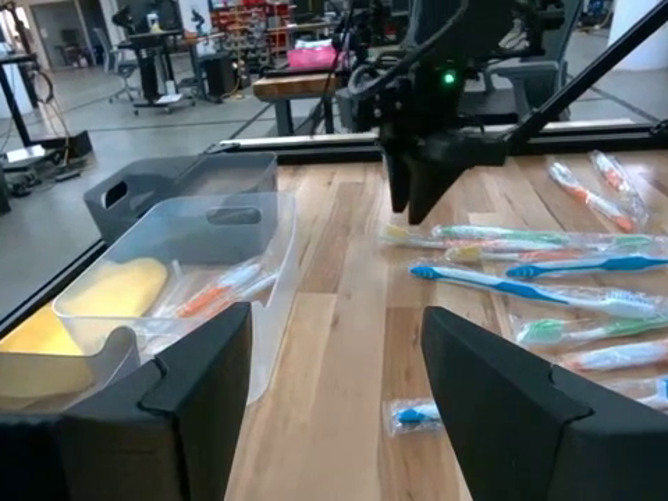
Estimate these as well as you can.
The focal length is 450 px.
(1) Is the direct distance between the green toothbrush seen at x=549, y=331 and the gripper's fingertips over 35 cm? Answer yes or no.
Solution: no
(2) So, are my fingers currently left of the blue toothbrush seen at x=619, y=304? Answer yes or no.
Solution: yes
